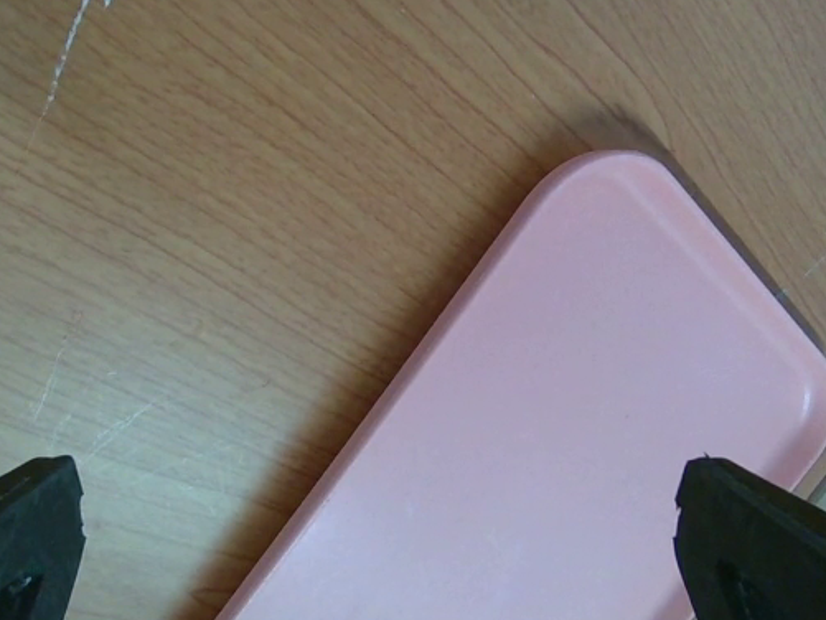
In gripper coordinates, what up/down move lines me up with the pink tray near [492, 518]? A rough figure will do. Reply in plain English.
The up/down move of the end effector in its own frame that lines it up with the pink tray near [492, 518] is 11 centimetres down.
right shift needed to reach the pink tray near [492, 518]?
Yes
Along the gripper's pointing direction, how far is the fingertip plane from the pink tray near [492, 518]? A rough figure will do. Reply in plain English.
The approach-axis offset between the TCP and the pink tray near [492, 518] is 10 centimetres.
